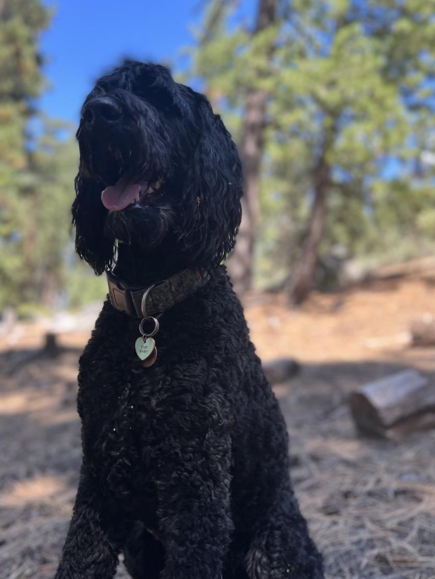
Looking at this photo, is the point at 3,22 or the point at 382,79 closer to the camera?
the point at 382,79

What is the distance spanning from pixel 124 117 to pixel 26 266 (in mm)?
21532

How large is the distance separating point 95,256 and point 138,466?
70 cm

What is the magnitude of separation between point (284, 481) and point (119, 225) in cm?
110

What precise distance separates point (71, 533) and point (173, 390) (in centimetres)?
59

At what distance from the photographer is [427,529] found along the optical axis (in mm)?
2889

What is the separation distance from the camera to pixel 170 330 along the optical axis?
67.0 inches

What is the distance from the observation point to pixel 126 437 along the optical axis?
5.29 feet

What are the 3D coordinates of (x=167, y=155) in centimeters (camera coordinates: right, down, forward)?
(-15, -40, 163)

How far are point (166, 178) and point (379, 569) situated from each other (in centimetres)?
212

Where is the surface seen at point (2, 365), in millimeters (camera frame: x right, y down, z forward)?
(-3421, 1213, 8614)

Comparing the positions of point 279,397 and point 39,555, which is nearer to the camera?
point 39,555

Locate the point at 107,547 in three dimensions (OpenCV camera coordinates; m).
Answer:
(-0.35, 0.81, 1.69)

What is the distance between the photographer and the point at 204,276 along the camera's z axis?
1.78 meters

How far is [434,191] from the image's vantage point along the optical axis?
33.8 feet

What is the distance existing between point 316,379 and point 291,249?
10.1 m

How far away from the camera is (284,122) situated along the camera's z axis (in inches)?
380

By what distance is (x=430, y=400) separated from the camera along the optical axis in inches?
179

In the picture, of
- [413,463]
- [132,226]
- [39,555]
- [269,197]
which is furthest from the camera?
[269,197]

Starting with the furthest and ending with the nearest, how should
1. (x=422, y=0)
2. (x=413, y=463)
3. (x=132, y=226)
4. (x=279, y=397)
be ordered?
(x=422, y=0), (x=279, y=397), (x=413, y=463), (x=132, y=226)

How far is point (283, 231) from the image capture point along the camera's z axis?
17.1 m

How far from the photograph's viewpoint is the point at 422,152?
1003 cm

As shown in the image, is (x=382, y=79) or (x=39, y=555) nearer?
(x=39, y=555)
